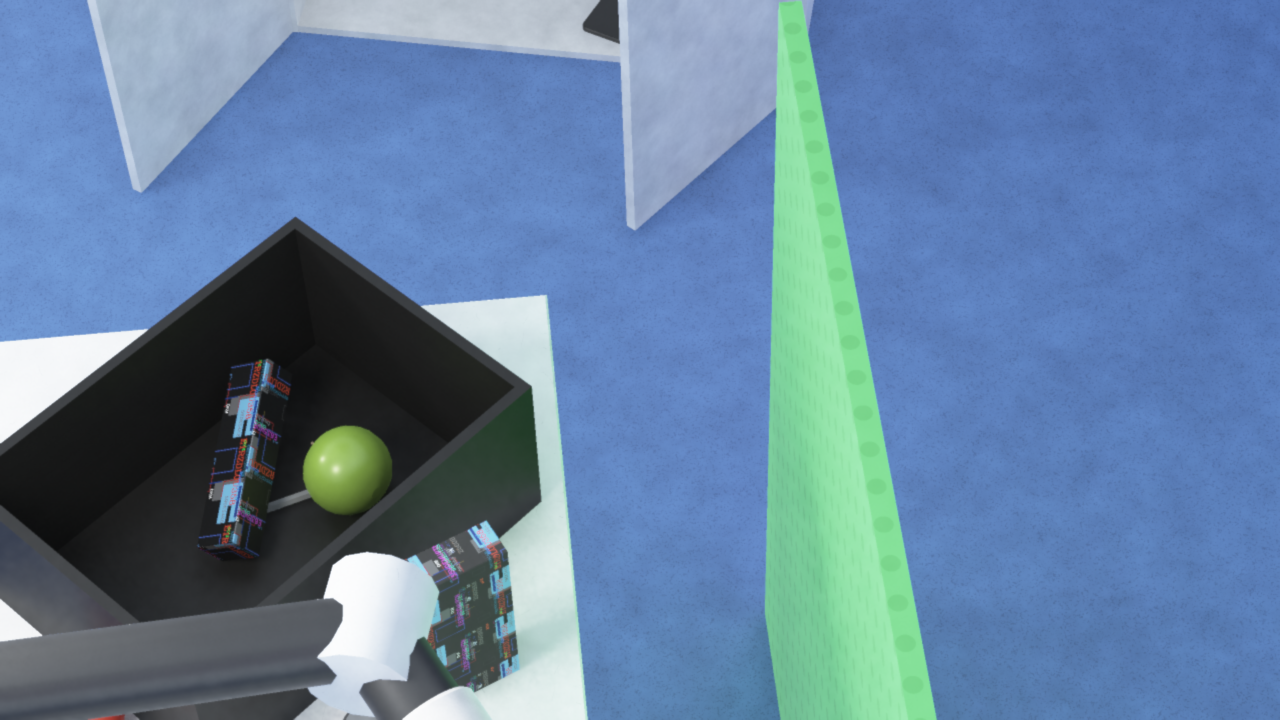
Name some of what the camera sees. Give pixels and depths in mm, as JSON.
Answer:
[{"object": "box", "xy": [472, 607], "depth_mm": 2323}]

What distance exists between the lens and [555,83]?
373.1cm

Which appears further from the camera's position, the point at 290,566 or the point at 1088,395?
the point at 1088,395

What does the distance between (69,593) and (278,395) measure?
30.8 centimetres

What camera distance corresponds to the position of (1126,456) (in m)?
3.319

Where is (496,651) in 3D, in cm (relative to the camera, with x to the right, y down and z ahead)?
(-12.3, 25.1, 239.1)

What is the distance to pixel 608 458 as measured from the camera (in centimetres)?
333.4

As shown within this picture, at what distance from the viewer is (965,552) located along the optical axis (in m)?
3.237

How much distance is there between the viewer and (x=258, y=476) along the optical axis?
8.205ft

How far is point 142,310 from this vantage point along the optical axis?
3496 millimetres

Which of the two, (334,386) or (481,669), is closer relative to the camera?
(481,669)

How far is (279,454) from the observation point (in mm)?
2584

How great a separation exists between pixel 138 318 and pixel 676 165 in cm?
70.7

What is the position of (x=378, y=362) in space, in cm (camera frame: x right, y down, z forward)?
(-24.3, 0.2, 258.8)

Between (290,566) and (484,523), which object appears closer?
(484,523)

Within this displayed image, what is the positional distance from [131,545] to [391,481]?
24.2cm

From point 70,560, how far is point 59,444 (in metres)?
0.132

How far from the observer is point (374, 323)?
8.336 ft
